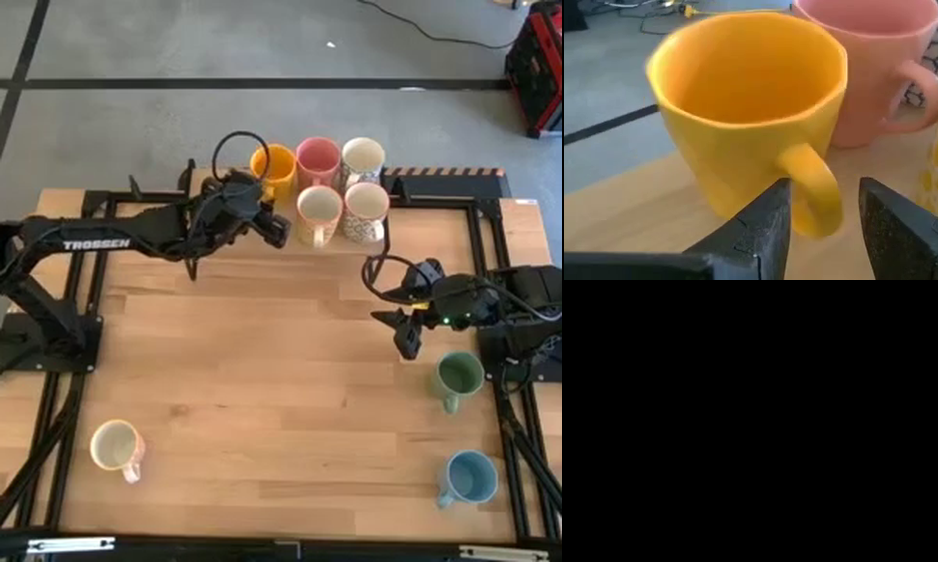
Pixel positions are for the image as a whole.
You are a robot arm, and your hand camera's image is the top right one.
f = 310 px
fingertip plane to the orange-yellow mug at pixel column 748, row 103 (inches)	4
L/R of the orange-yellow mug at pixel column 748, row 103 w.r.t. gripper	left
